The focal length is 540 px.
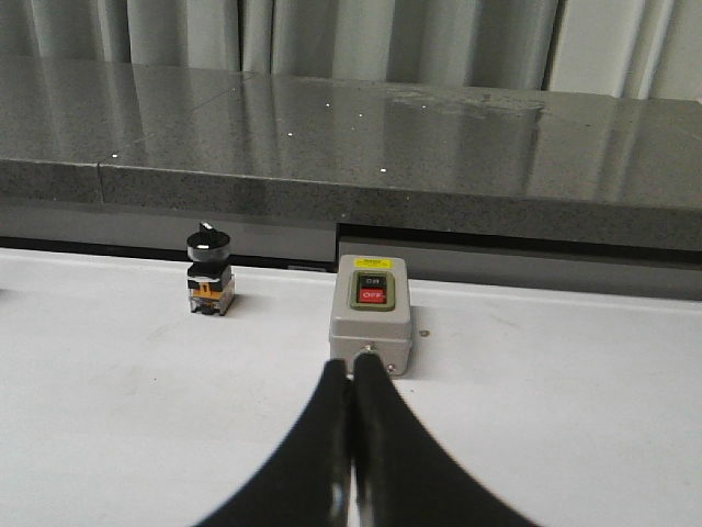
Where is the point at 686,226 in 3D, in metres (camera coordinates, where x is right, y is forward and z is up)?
(0.295, 0.475, 0.021)

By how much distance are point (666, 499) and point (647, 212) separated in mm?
249

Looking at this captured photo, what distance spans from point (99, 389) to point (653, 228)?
1.522 ft

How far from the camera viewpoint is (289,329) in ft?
1.456

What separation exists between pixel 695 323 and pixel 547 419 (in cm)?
21.8

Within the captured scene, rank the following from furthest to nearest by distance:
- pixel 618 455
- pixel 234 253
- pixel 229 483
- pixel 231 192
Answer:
pixel 234 253 > pixel 231 192 > pixel 618 455 > pixel 229 483

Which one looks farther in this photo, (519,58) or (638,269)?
(519,58)

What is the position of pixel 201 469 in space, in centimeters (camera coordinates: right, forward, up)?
(-8.5, 31.5, -12.7)

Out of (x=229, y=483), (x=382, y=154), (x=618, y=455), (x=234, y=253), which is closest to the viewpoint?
(x=229, y=483)

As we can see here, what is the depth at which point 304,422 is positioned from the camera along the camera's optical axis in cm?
8.5

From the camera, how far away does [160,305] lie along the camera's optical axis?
467 mm

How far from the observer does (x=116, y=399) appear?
0.363m

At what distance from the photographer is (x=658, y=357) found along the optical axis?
0.436 m

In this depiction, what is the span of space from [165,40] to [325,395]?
1.138 metres

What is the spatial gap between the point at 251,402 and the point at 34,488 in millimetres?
130

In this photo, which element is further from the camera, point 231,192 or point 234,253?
point 234,253

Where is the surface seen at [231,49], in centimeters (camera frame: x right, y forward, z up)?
(-22.4, 105.6, 39.0)

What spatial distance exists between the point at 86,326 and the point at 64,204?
0.512 feet

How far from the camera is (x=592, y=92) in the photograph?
3.335ft

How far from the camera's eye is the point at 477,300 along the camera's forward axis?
50.1cm

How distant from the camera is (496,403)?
14.86 inches

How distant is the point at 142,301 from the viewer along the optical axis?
1.546ft

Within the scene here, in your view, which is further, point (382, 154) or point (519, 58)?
point (519, 58)
